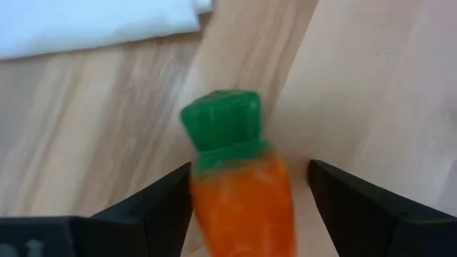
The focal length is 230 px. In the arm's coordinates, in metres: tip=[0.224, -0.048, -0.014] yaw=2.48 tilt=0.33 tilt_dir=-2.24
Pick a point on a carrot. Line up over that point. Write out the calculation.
Carrot: pixel (240, 189)
Spot straight below the gripper: (252, 171)
Offset right in the image ~ -0.006 m
Offset up in the image ~ 0.000 m
Image right, in the arm's axes = (cos(yaw), sin(yaw)) = (cos(2.48), sin(2.48)) = (-0.789, 0.614)
Image up, in the arm's axes = (-sin(yaw), cos(yaw)) = (-0.614, -0.789)
Move = offset right * image right + offset up * image up = -0.006 * (-0.789, 0.614) + 0.000 * (-0.614, -0.789) = (0.005, -0.004) m
Goal = tip + move = (0.224, -0.048) + (0.005, -0.004) = (0.229, -0.052) m
Length of the move = sqrt(0.005**2 + (-0.004)**2) = 0.006 m
Lined up before the move (within 0.02 m)? 0.006 < 0.02, so yes
